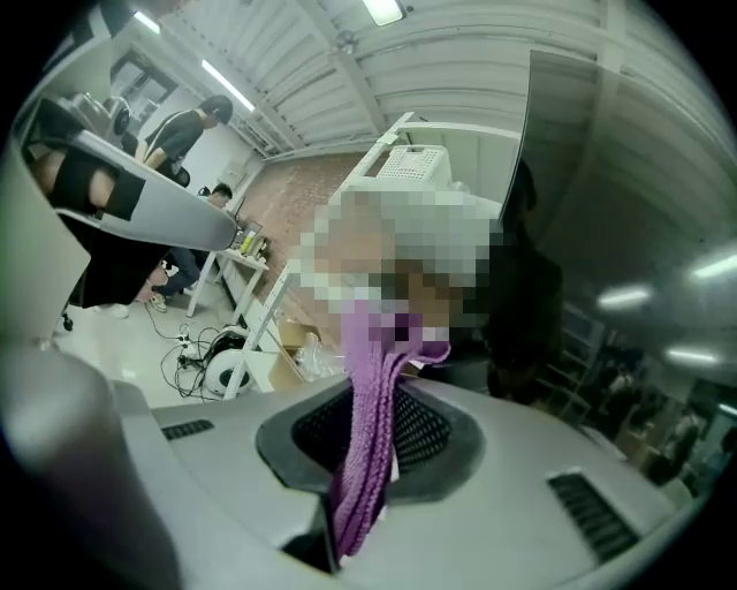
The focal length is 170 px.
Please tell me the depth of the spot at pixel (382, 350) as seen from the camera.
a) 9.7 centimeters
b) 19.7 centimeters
a) 9.7 centimeters
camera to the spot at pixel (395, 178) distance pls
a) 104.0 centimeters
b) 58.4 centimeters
b) 58.4 centimeters
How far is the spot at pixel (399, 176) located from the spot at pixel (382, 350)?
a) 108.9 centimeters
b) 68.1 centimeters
b) 68.1 centimeters
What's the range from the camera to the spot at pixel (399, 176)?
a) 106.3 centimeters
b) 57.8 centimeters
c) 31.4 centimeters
b) 57.8 centimeters
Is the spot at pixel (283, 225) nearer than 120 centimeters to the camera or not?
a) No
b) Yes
a) No
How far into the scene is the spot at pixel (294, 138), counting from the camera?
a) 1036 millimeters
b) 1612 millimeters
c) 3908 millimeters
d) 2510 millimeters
d) 2510 millimeters
